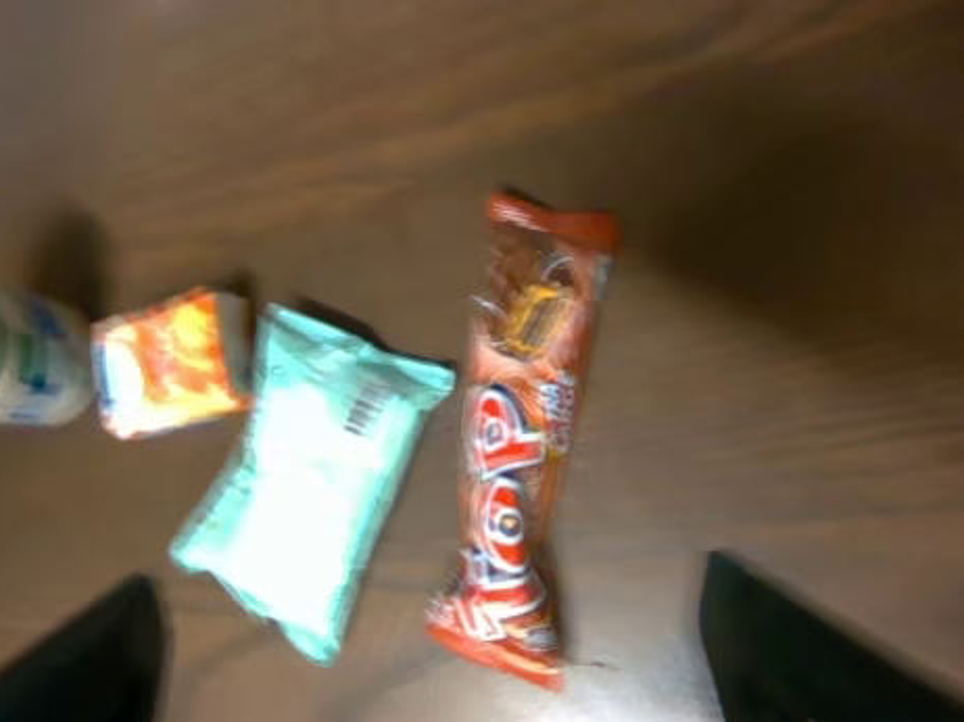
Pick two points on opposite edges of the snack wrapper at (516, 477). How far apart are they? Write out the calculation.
Physical size ≈ 17.3 cm
Opposite edges: (492, 666), (551, 211)
Apparent size = √((551 - 492)² + (666 - 211)²) = 459 px
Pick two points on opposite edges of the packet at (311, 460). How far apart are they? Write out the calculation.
Physical size ≈ 12.1 cm
Opposite edges: (247, 609), (363, 341)
Apparent size = √((363 - 247)² + (609 - 341)²) = 292 px
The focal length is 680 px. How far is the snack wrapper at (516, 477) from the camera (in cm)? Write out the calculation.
Distance = focal length × physical size / apparent size = 680 × 17.3 / 459 = 25.6 cm
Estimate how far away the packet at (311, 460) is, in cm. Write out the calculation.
Distance = focal length × physical size / apparent size = 680 × 12.1 / 292 = 28.2 cm
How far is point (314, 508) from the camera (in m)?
0.27
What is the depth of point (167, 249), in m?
0.35
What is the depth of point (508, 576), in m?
0.23
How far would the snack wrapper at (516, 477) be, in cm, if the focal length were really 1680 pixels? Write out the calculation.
Distance = focal length × physical size / apparent size = 1680 × 17.3 / 459 = 63.3 cm
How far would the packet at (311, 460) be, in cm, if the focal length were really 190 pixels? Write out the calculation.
Distance = focal length × physical size / apparent size = 190 × 12.1 / 292 = 7.9 cm
